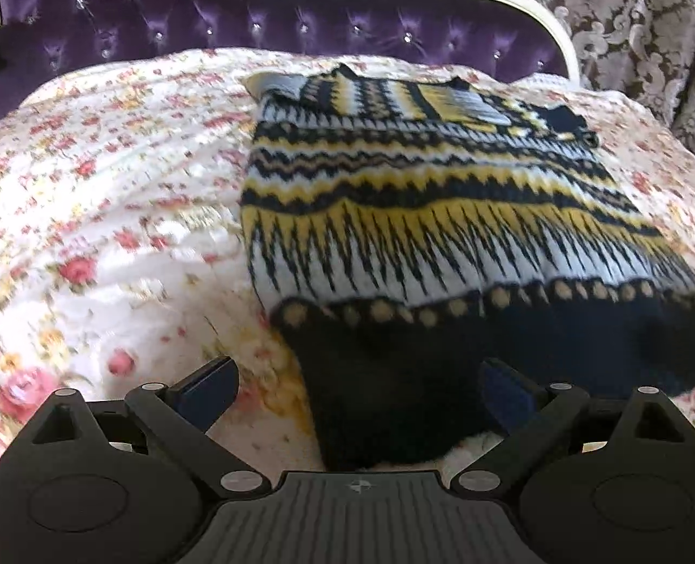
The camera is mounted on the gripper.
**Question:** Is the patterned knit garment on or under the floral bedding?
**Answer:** On

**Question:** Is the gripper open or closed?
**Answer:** The gripper is open.

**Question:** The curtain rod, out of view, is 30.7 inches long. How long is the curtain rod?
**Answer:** The curtain rod is 30.7 inches long.

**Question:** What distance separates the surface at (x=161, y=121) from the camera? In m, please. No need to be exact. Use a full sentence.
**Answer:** The photo places the surface at (x=161, y=121) at a depth of 0.36 m.

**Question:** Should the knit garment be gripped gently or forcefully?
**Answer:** Gently

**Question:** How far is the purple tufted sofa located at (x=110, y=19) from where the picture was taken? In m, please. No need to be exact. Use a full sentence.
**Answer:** From the lens, the purple tufted sofa located at (x=110, y=19) is about 0.52 m away.

